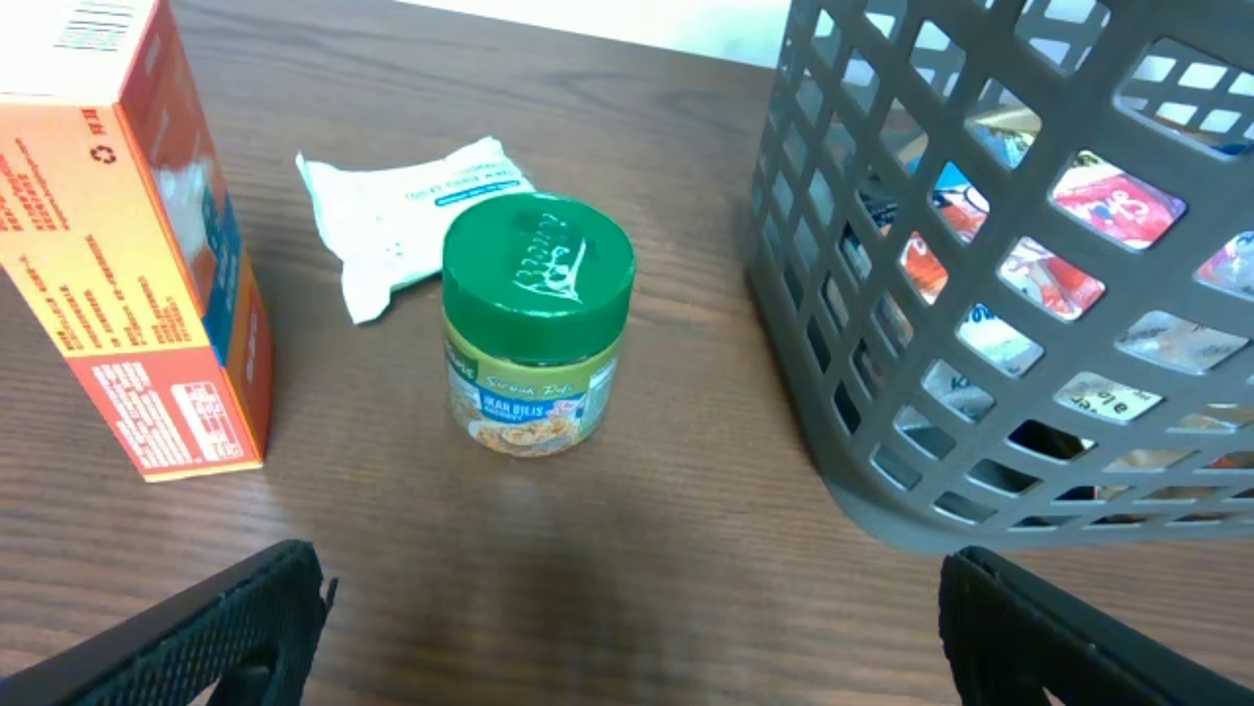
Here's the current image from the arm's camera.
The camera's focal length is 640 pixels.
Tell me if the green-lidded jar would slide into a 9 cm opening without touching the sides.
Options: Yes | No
Yes
